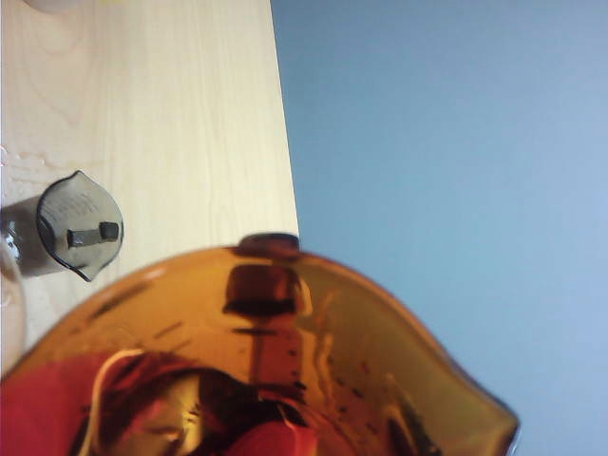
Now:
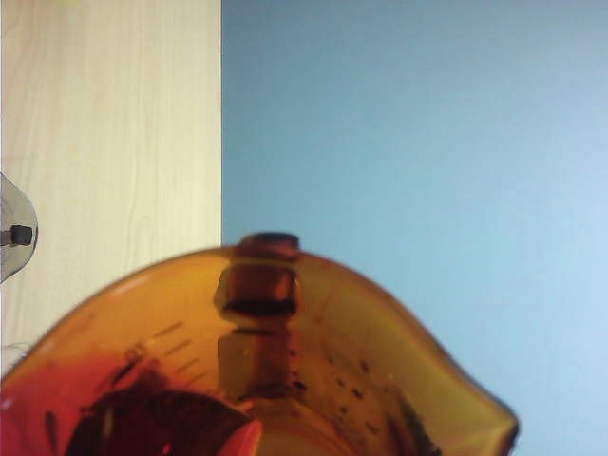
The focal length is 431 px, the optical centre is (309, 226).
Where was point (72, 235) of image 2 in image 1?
[157, 230]
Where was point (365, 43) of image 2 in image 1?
out of view
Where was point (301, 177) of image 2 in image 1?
[369, 152]
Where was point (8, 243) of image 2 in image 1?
[97, 240]
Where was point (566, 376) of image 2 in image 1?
out of view
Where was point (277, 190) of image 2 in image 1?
[347, 169]
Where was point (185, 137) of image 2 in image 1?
[250, 128]
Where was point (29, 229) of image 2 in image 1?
[116, 225]
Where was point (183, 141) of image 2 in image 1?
[249, 132]
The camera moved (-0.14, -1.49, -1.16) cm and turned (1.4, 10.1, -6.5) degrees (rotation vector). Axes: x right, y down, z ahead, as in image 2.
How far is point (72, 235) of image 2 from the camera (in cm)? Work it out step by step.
Same point in image 1: (157, 230)
Lens distortion: small
Without the rotation = (157, 230) rotated by (-1.4, -10.1, 6.5) degrees = (65, 218)
Parallax in y = 218 - 235 = -17 px
Pixels from centre = 218 - 226 = -8 px
Depth = (focal length × move down - pixels from centre × move ahead) / parallax = (431 × (-1.49) - (-8) × (-1.16)) / (-17) = (-642.19 - 9.28) / (-17) = -651.47 / (-17) = 38.3 cm
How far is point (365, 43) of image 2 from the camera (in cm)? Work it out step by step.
Same point in image 1: out of view, so can't triangulate
Depth ≈ 67.5 cm
